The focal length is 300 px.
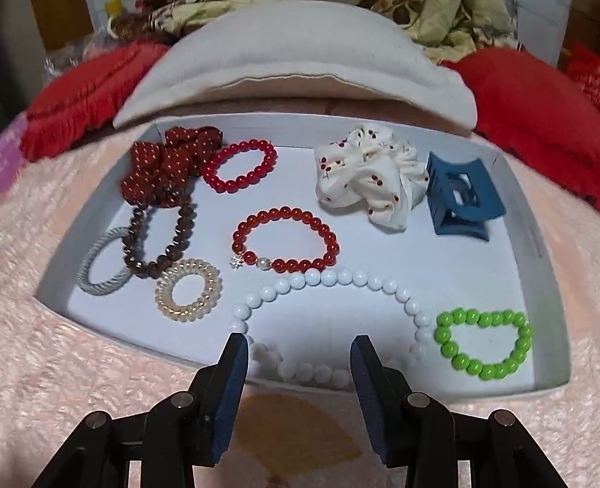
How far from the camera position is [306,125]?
0.813 feet

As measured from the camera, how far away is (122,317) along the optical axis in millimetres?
161

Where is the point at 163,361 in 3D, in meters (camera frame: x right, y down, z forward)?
(-0.077, 0.065, 0.146)

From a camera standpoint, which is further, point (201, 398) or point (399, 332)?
point (399, 332)

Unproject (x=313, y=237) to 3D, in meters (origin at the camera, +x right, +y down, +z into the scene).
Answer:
(0.009, -0.004, 0.196)

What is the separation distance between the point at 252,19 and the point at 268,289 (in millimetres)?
328

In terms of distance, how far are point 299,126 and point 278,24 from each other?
0.476 ft

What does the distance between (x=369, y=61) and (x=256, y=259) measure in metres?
0.223

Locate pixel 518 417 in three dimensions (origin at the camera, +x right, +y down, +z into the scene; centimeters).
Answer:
(12.7, 9.6, 11.4)

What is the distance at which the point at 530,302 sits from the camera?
0.154 m

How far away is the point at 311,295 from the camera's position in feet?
0.559

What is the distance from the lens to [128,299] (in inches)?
6.71

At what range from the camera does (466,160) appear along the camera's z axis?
0.234 meters

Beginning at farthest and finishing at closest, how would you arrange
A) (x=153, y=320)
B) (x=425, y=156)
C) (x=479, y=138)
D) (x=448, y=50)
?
(x=448, y=50)
(x=479, y=138)
(x=425, y=156)
(x=153, y=320)

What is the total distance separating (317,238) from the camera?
0.195m

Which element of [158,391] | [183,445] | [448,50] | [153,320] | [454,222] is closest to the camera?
[183,445]

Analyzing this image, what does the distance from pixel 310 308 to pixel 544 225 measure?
22.6 cm

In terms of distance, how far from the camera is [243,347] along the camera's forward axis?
0.109 meters

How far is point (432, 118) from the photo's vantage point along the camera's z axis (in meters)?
0.294

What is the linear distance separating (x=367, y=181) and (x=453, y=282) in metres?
0.084

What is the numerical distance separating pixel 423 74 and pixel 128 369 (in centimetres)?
34.7

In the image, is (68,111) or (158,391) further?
(68,111)

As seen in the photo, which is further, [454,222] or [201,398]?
[454,222]
